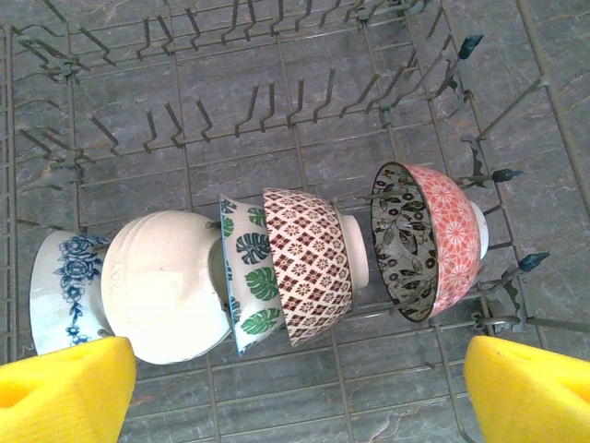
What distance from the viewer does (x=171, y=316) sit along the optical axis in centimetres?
22.8

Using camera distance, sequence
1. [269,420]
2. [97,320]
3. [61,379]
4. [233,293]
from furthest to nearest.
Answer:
[269,420]
[97,320]
[233,293]
[61,379]

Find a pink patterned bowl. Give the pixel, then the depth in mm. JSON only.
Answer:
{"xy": [442, 240], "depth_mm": 211}

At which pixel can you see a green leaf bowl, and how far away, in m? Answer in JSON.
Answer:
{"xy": [249, 277], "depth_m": 0.227}

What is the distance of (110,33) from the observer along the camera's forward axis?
16.59 inches

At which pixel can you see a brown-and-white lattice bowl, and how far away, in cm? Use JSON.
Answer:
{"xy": [313, 263], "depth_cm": 21.8}

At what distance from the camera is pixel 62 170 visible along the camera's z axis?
387 millimetres

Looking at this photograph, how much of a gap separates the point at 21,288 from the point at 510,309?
0.48m

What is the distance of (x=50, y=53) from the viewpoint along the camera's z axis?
15.39 inches

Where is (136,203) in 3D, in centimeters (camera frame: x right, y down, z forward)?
(-16.9, -1.6, 37.4)

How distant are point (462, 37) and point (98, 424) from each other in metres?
0.47

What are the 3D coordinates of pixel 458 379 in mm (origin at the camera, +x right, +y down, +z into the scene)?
(146, 147, 326)

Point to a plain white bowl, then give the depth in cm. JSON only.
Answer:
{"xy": [166, 295], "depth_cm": 22.7}

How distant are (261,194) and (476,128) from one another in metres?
0.24

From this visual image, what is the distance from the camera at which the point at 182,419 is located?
32.8 centimetres

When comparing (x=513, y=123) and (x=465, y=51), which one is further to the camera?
(x=513, y=123)

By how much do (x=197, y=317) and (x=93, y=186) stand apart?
233 millimetres

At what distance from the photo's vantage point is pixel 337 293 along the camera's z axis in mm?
227

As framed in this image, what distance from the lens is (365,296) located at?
345 millimetres

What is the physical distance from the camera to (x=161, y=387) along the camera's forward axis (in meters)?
0.34

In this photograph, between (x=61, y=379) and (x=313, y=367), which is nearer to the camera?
(x=61, y=379)
